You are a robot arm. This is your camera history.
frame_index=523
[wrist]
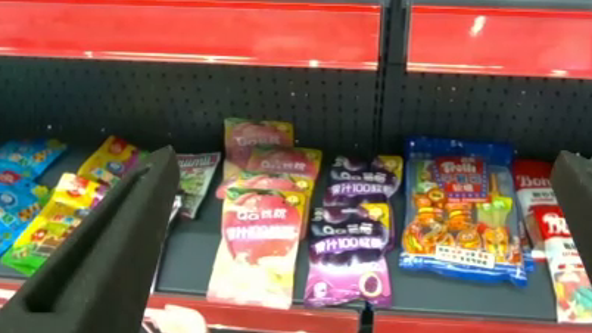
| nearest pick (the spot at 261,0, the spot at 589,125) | the spot at 261,0 |
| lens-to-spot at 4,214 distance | 31 inches |
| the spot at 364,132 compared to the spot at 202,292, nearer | the spot at 202,292 |
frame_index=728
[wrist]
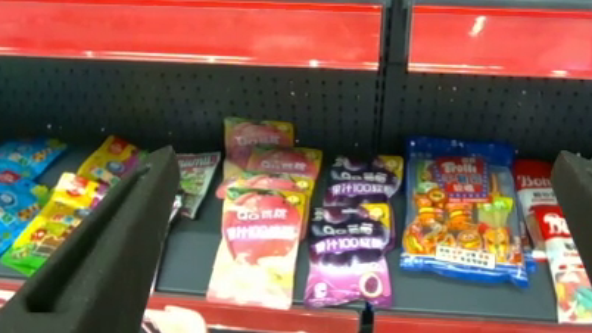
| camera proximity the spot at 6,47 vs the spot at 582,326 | the spot at 6,47 |
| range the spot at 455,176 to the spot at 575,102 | 8 inches |
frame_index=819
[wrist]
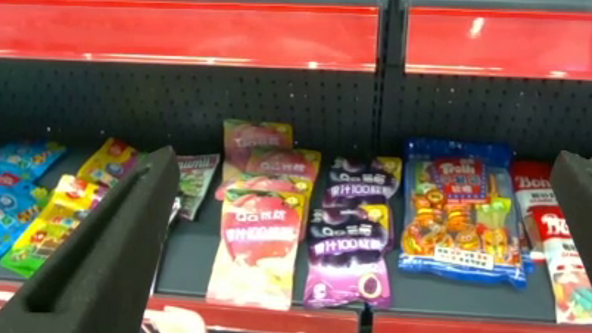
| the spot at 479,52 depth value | 14 inches |
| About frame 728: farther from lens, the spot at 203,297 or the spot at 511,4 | the spot at 203,297 |
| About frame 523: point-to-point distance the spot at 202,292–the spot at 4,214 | 14 inches |
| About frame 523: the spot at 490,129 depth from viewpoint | 29 inches |
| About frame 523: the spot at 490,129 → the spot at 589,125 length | 6 inches |
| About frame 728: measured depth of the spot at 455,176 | 27 inches |
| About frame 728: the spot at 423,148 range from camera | 29 inches |
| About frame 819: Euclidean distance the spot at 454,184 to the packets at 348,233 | 7 inches |
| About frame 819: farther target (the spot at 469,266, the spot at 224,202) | the spot at 224,202 |
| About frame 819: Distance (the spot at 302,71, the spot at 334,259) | 11 inches |
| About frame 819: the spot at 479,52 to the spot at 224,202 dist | 18 inches |
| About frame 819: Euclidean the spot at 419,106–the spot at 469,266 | 10 inches |
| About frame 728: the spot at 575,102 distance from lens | 27 inches |
